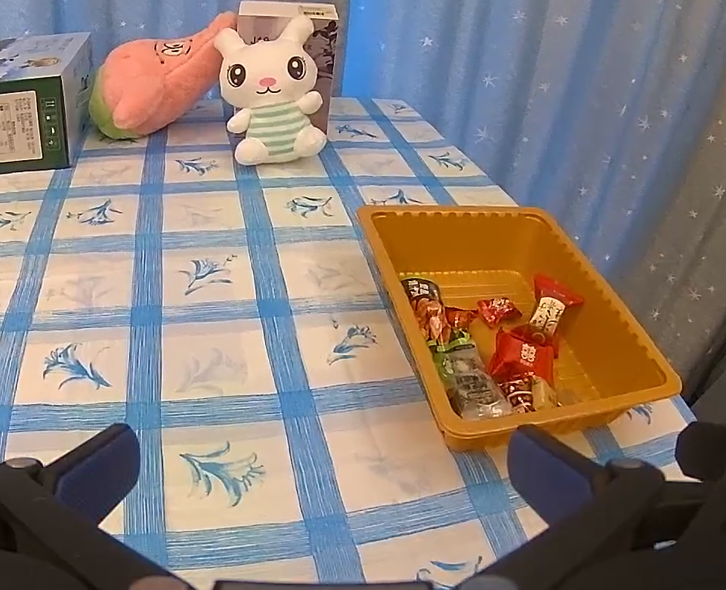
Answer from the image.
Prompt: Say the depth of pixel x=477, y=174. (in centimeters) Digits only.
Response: 78.2

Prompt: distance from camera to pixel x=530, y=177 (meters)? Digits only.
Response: 1.072

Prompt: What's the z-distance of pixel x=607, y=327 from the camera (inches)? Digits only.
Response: 19.0

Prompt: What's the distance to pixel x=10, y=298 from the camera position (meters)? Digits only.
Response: 0.460

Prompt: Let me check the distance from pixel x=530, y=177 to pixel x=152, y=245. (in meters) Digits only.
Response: 0.777

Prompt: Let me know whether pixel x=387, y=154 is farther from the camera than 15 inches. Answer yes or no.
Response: yes

